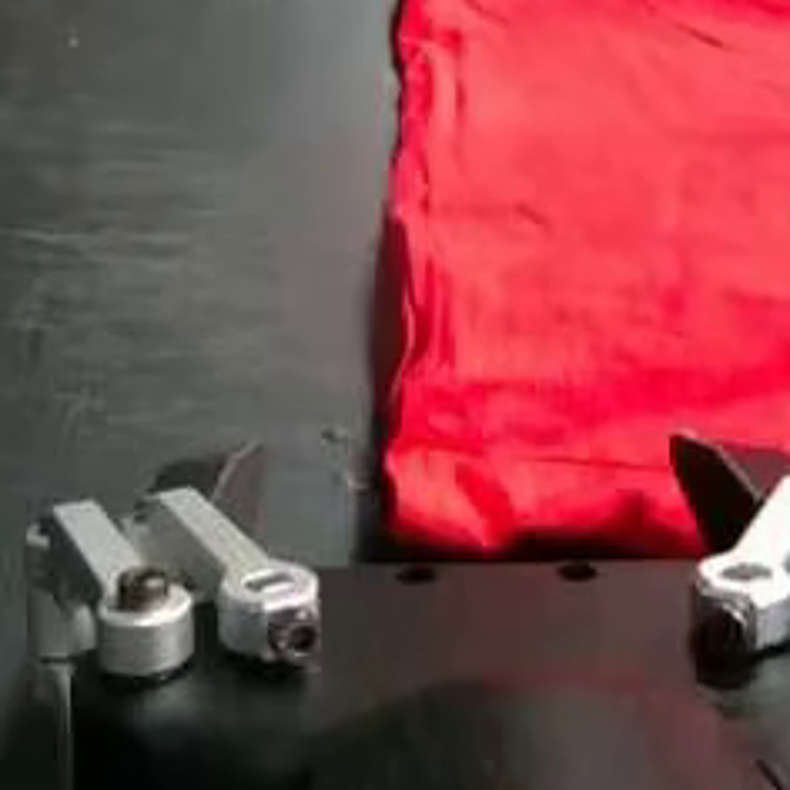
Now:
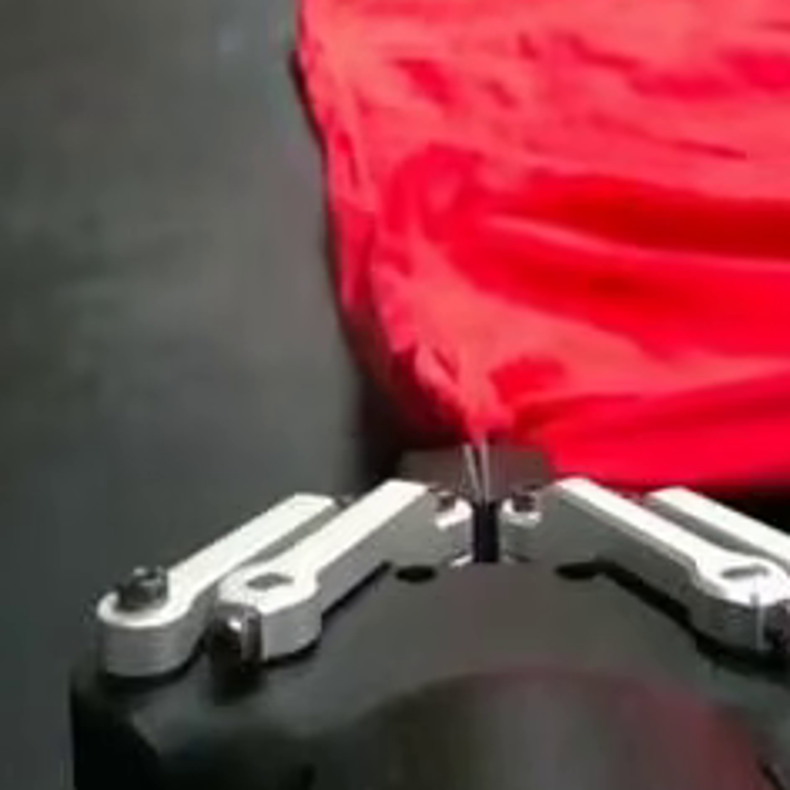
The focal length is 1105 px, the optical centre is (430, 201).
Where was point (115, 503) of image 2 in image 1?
[32, 509]
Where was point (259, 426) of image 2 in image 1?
[215, 452]
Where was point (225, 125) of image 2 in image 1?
[241, 73]
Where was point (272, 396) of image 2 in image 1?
[237, 418]
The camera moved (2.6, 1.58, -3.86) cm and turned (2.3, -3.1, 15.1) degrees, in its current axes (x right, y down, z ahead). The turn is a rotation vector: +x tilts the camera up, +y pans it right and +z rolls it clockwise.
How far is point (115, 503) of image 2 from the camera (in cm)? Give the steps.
In image 1: (32, 509)
Lens distortion: small
Corrected for the turn = (32, 509) rotated by (-2.3, 3.1, -15.1) degrees = (192, 637)
Disparity in y = 637 - 503 = 134 px
Pixels from centre = 637 - 201 = 436 px
Depth = (focal length * move down - pixels from centre * move ahead) / disparity = (1105 * 1.58 - 436 * (-3.86)) / 134 = (1745.9 - (-1682.96)) / 134 = 3428.86 / 134 = 25.6 cm
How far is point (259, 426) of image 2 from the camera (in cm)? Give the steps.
In image 1: (215, 452)
Lens distortion: small
Corrected for the turn = (215, 452) rotated by (-2.3, 3.1, -15.1) degrees = (352, 536)
Disparity in y = 536 - 426 = 110 px
Pixels from centre = 536 - 201 = 335 px
Depth = (focal length * move down - pixels from centre * move ahead) / disparity = (1105 * 1.58 - 335 * (-3.86)) / 110 = (1745.9 - (-1293.1)) / 110 = 3039 / 110 = 27.6 cm
